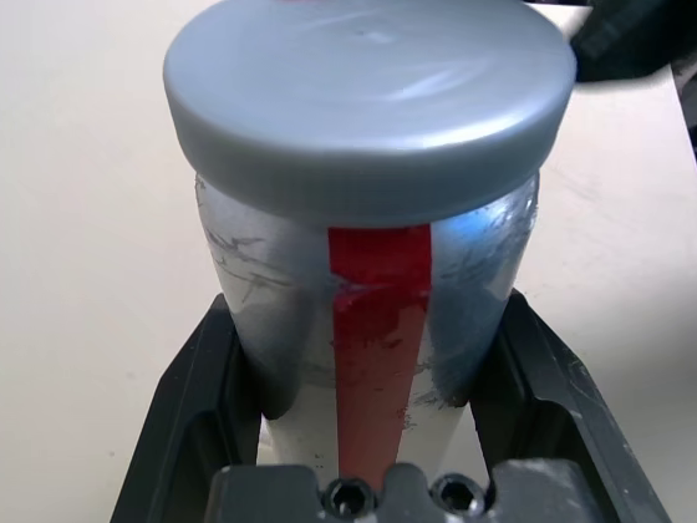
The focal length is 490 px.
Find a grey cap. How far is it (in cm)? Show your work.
Position in the image: (350, 100)
Edge pixels: (168, 98), (568, 98)
Span in the image = 568 - 168 = 400 px
Real span ≈ 5.4 cm
Depth = focal length · real span / span in the image = 490 · 5.4 / 400 = 6.6 cm
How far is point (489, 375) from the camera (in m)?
0.10
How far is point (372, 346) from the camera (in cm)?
8.3
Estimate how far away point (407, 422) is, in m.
0.10
